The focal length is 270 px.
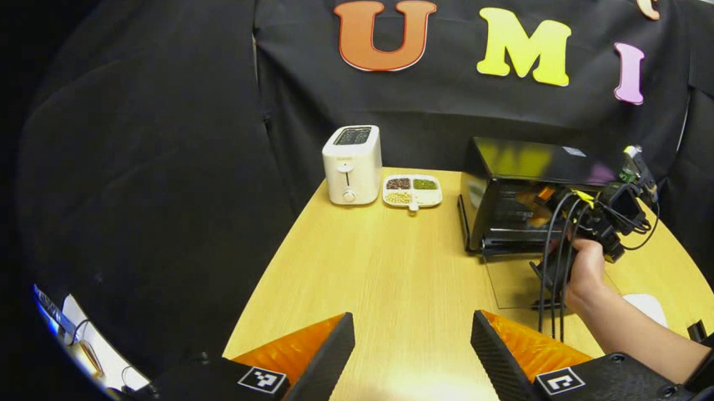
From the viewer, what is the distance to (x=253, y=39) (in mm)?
654

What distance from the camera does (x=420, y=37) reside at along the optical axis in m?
0.663

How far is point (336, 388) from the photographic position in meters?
0.272

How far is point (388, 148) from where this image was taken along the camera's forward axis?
86.2cm

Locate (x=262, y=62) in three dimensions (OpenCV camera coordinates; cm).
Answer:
(-33.2, -48.9, 71.0)

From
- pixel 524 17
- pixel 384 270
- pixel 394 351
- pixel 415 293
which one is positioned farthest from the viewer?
pixel 524 17

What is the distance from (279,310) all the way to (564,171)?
0.569 meters

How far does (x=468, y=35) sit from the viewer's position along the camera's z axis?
2.061ft

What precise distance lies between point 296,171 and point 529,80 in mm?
885

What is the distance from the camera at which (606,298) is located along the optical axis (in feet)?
0.556

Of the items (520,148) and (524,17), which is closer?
(520,148)

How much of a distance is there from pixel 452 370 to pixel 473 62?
0.890m

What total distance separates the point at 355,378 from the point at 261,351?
267 millimetres

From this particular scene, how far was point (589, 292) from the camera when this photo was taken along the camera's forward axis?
19.1cm

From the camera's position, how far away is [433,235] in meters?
0.528

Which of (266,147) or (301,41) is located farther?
(266,147)

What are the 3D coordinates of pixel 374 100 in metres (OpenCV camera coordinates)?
(0.043, -0.356, 0.785)

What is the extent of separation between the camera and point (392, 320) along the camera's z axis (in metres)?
0.366

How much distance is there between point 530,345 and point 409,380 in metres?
0.271

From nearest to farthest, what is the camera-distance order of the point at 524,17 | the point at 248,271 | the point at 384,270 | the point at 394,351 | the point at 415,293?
the point at 394,351 < the point at 415,293 < the point at 384,270 < the point at 524,17 < the point at 248,271

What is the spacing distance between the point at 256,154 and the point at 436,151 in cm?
60.1

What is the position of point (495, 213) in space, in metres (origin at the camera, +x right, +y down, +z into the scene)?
(0.235, 0.026, 0.409)

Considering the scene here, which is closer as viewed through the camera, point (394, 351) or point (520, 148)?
point (394, 351)
